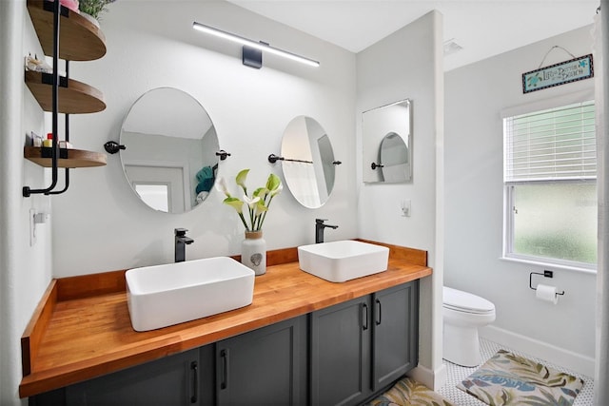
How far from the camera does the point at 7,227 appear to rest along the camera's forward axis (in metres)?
0.74

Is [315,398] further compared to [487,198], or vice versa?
[487,198]

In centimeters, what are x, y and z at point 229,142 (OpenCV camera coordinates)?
(-47, -38, 184)

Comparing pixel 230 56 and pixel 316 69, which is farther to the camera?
pixel 316 69

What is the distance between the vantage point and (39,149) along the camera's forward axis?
0.88 metres

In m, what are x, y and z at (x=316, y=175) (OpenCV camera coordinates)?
(0.09, -0.21, 2.25)

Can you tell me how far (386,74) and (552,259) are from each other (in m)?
2.01

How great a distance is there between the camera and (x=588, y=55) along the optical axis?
213cm

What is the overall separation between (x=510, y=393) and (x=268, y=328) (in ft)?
5.86

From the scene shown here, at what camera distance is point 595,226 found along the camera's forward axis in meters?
2.18

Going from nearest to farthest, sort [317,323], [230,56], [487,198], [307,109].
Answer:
1. [317,323]
2. [230,56]
3. [307,109]
4. [487,198]

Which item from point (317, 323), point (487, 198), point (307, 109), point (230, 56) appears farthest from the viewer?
point (487, 198)

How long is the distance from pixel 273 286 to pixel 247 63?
1.41 m

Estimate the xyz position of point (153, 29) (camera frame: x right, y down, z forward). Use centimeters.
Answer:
(-82, -94, 158)

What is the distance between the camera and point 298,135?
2.14 m

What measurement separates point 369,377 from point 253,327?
964mm

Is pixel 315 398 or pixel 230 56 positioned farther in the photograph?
pixel 230 56

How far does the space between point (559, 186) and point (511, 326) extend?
4.10 feet

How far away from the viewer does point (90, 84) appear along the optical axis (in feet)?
4.63

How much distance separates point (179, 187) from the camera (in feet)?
5.42

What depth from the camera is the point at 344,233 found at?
8.02 ft

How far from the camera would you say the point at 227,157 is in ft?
6.00

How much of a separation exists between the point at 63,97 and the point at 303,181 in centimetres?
144
